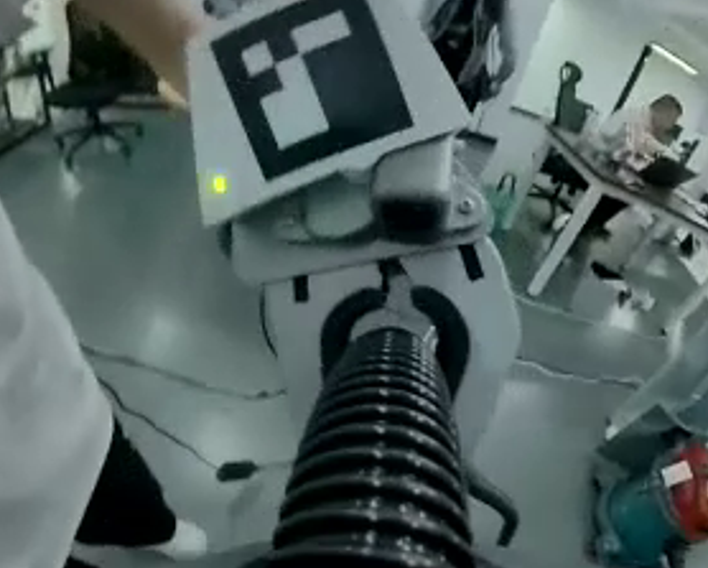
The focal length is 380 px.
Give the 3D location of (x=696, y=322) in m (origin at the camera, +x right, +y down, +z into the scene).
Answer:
(2.541, 0.186, 2.277)

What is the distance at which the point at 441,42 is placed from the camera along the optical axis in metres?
1.744

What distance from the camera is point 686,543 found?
74.3 centimetres

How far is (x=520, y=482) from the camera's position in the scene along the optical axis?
44.54 inches

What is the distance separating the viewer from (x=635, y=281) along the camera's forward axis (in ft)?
8.022

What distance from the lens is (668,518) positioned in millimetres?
768

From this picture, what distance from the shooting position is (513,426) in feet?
4.270

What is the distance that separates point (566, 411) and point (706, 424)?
561 mm

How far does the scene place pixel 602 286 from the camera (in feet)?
5.958

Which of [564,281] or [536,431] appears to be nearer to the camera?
[536,431]

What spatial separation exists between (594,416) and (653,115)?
1.746m

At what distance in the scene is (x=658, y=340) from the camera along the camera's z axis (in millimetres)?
1957

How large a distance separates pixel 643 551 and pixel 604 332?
126.4 centimetres

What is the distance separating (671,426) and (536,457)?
1.581 ft

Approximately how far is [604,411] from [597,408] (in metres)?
0.044

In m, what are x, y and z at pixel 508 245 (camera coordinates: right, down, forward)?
(0.953, -0.256, 2.319)

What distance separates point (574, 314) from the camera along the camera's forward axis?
1931 millimetres

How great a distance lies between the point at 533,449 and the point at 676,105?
85.21 inches

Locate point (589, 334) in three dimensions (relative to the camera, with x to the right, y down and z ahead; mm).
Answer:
(1240, 236, 1820)
